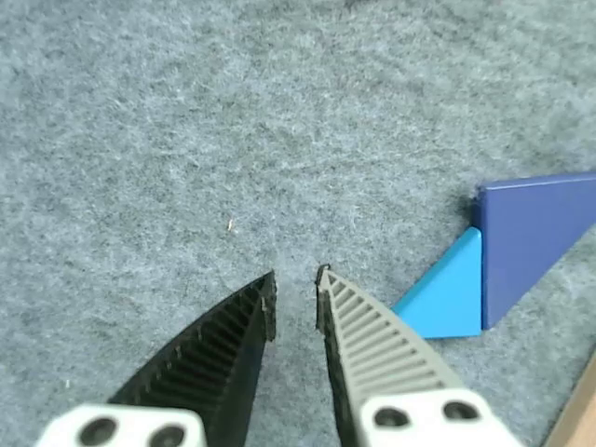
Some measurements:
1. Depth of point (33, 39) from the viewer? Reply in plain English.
The picture puts point (33, 39) at a depth of 0.129 m.
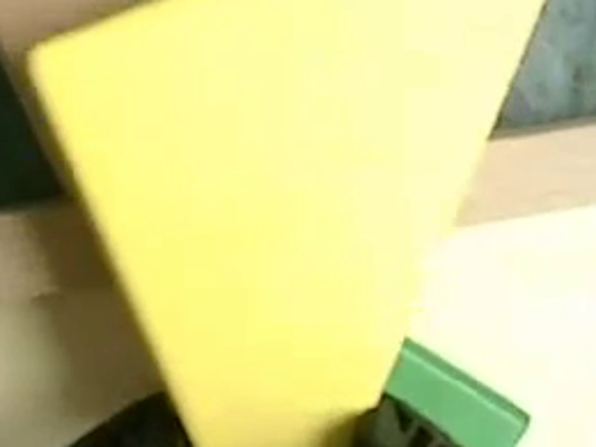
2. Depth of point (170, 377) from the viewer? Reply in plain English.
The picture puts point (170, 377) at a depth of 0.110 m.
